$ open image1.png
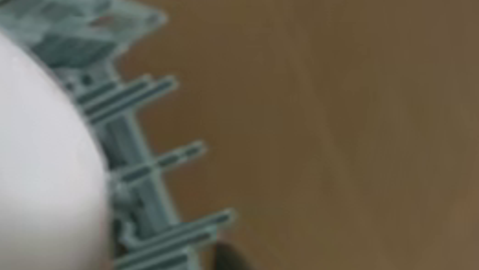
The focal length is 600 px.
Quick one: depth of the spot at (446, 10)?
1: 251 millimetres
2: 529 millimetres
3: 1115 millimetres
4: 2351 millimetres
2
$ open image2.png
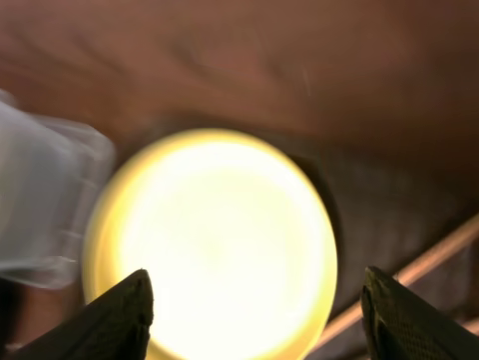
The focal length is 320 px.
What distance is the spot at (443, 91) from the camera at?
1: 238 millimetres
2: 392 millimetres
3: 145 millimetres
1
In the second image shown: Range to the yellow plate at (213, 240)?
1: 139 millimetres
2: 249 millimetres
2
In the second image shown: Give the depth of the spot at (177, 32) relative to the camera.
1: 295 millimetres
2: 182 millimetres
1
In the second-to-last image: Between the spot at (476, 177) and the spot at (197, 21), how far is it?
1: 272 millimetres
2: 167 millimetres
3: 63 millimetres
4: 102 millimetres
1
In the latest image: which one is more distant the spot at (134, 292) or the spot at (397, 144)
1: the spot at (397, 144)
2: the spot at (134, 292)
1
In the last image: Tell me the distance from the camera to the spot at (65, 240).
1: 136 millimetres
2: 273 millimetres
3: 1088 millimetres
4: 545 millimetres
2
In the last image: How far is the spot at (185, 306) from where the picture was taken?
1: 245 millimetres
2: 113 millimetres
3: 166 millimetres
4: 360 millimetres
1
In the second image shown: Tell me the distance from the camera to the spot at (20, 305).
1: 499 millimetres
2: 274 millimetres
2
